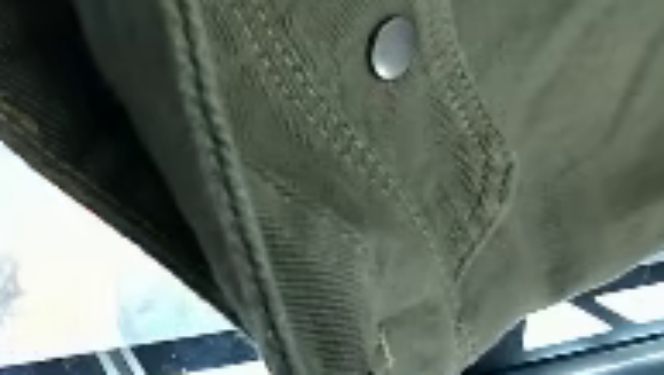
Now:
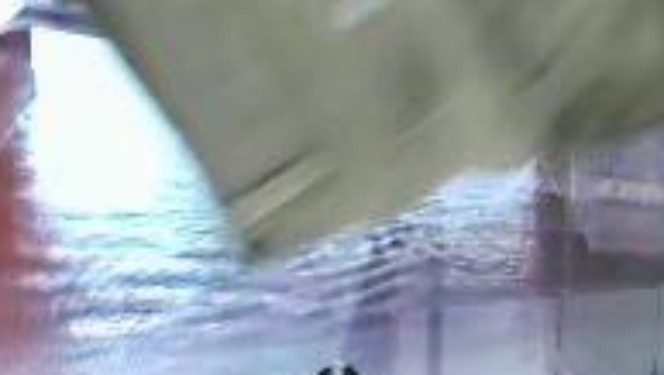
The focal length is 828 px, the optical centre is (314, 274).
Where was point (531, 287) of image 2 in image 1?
out of view
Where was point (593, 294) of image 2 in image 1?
out of view
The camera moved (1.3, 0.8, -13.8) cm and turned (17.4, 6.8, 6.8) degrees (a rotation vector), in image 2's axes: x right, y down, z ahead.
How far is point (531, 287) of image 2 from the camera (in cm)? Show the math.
Same point in image 1: out of view, so can't triangulate
Estimated depth ≈ 47.2 cm
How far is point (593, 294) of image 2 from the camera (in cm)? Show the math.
Same point in image 1: out of view, so can't triangulate
Estimated depth ≈ 50.8 cm
